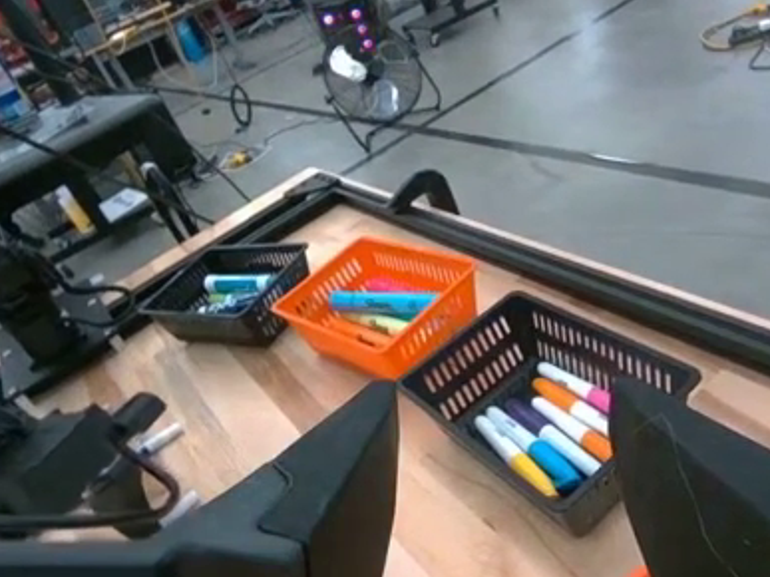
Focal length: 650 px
Operator: Would the left arm have the shorter reach to the purple marker @ (522, 412), if arms stood at the photo's left and right edges?
Robot: No.
Operator: Seen from the wrist camera, if a straight sideways move brings the gripper against the purple marker @ (522, 412), which side of the purple marker @ (522, 412), right or left, stays untouched?
Robot: Right.
